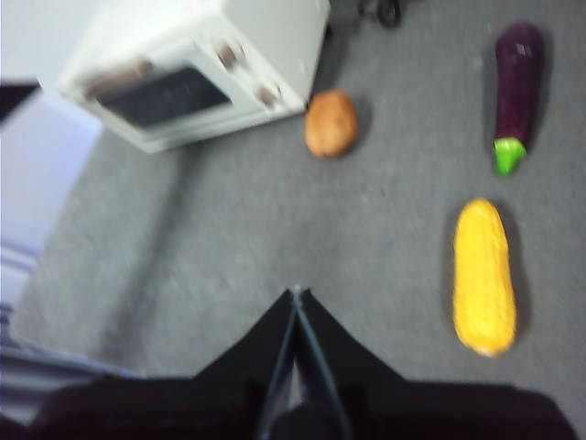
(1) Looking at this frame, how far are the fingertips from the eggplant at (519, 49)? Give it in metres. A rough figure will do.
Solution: approx 0.38 metres
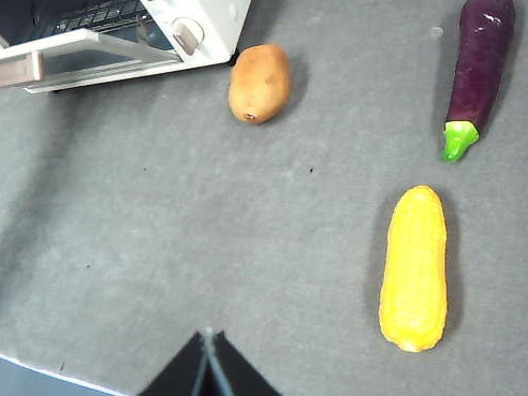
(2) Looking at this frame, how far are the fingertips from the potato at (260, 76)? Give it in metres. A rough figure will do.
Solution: approx 0.41 metres
